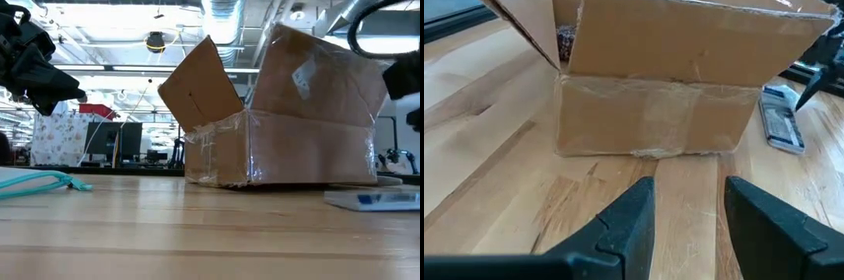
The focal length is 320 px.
end effector to the box at x=662, y=86 axial:
20.0 cm
gripper lateral delta to the box at x=662, y=86:
Left by 1.3 cm
